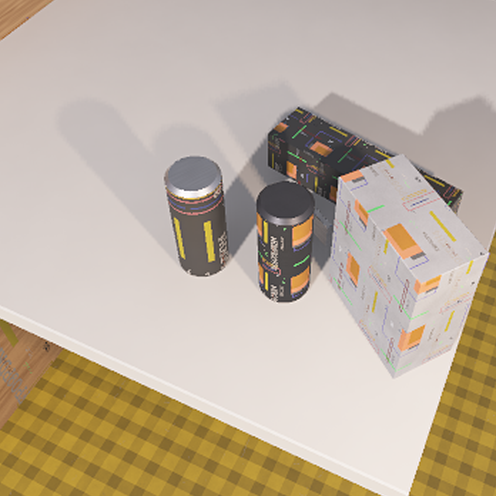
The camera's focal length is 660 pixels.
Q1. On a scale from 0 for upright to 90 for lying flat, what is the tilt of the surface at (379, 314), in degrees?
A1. 0

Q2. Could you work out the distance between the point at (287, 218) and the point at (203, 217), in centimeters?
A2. 9.0

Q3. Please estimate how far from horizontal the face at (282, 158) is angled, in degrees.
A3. 90

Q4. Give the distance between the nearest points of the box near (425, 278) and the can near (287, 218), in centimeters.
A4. 2.0

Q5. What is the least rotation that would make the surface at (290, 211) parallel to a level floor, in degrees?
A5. 2

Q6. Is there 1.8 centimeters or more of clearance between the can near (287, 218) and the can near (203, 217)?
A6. Yes.

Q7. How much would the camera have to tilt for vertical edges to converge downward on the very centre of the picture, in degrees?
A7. 37

